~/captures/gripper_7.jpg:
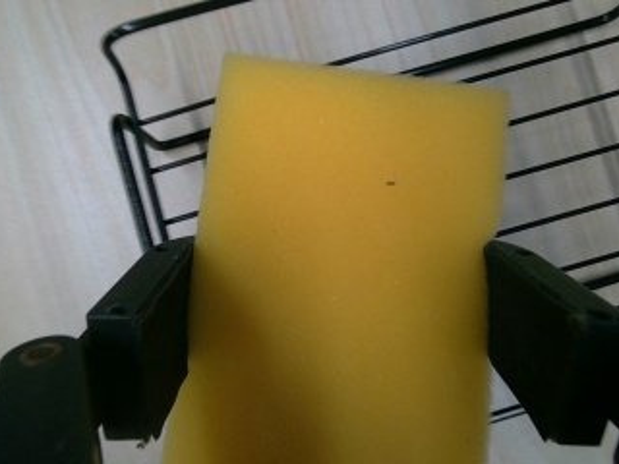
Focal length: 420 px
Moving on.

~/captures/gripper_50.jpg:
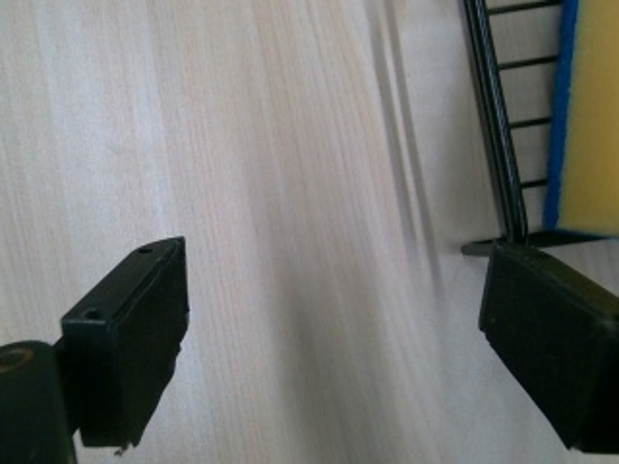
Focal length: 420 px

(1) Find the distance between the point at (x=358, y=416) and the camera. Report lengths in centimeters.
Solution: 15.2 cm
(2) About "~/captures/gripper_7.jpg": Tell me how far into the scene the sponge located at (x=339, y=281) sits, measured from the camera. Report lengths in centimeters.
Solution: 7.8 cm
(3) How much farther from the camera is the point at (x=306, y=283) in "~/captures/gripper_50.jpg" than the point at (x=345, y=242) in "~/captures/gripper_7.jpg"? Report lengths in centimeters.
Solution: 7.5 cm
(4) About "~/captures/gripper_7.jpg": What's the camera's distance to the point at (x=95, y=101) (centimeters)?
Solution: 17.5 cm
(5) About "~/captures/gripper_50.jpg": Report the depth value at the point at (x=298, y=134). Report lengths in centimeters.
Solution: 15.6 cm
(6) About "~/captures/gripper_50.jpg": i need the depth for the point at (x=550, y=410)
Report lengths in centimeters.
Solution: 7.3 cm
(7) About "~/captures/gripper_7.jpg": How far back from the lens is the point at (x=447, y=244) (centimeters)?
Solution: 8.1 cm
